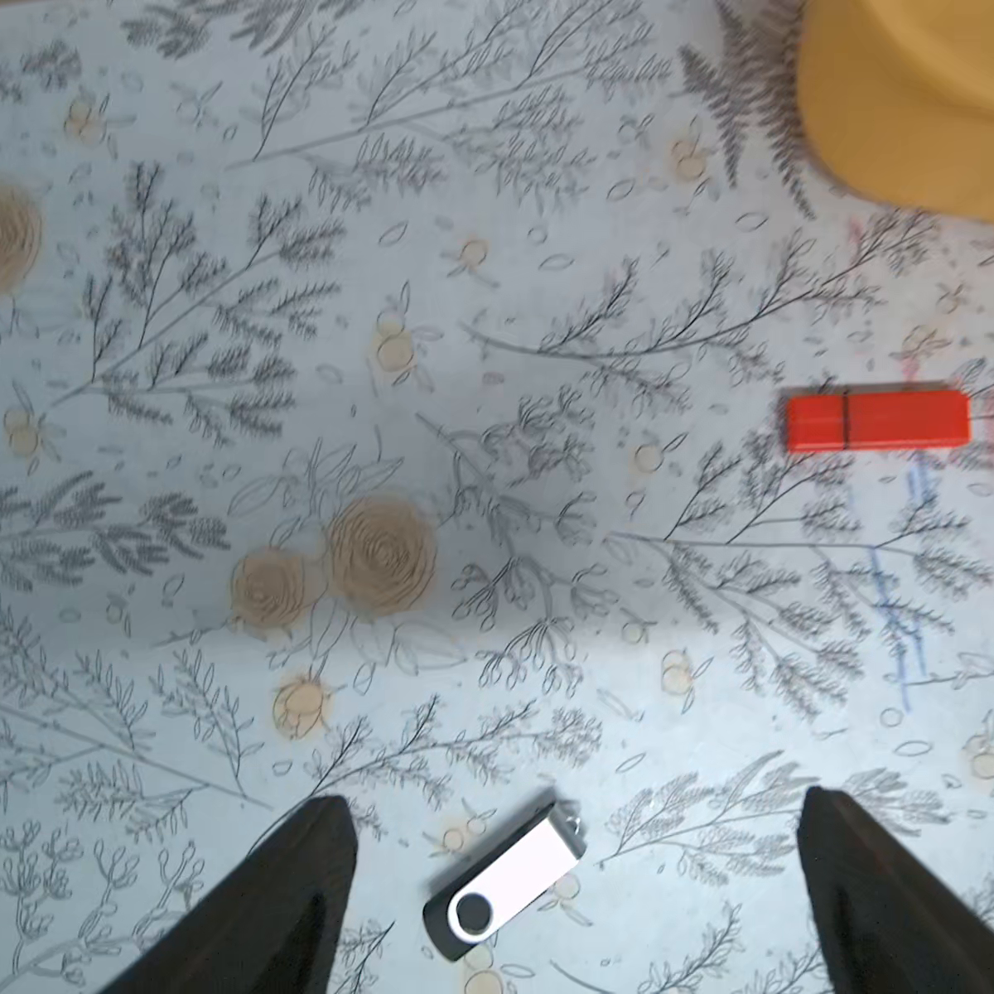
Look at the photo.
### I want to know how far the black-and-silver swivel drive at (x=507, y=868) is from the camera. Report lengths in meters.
0.178 meters.

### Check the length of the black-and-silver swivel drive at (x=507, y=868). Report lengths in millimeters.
57 millimeters.

